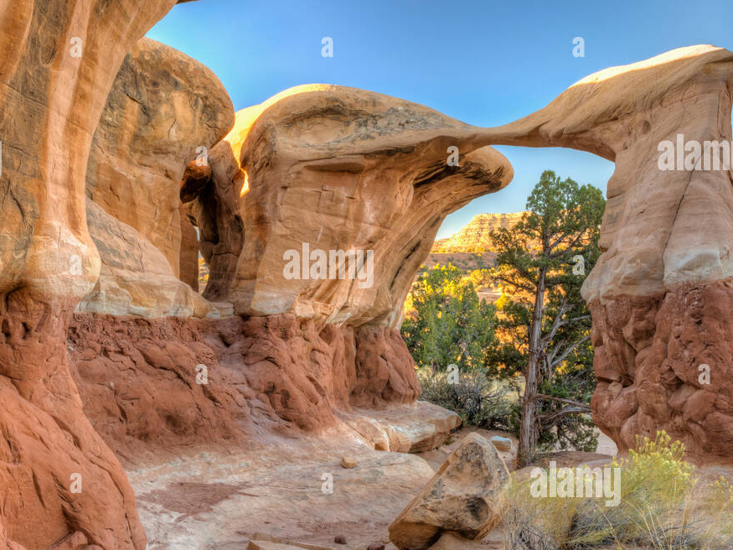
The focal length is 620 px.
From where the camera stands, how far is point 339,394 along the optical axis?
50.8ft

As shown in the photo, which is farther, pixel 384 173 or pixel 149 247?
pixel 384 173

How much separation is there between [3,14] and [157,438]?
23.9 feet

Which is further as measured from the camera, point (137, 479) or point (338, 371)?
point (338, 371)

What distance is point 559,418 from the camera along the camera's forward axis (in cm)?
1653

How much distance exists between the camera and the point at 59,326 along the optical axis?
15.2 ft

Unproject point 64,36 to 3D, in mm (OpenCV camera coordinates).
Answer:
(-2201, -1728, 4473)

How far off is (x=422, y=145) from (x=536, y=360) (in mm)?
6270

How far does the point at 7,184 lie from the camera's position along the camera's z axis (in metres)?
4.18

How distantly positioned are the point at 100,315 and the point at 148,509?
10.9 ft

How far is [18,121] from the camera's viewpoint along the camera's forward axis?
4204mm

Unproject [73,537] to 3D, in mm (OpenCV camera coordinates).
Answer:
(-1970, 1757, 3979)

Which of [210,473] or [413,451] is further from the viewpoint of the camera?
[413,451]

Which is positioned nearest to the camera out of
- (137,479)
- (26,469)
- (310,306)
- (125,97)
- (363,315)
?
(26,469)

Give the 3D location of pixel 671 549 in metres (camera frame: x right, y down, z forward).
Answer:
(2.22, 2.01, 4.59)

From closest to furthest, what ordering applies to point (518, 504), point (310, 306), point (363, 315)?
point (518, 504) → point (310, 306) → point (363, 315)

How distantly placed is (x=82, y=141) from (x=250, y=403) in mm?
7599

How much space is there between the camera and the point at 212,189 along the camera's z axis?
50.1 feet

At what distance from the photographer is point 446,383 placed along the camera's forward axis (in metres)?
21.1

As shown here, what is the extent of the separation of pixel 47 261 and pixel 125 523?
6.54 feet

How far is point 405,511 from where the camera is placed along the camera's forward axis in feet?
21.4

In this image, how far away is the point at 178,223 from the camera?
40.7 feet

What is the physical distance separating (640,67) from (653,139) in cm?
141
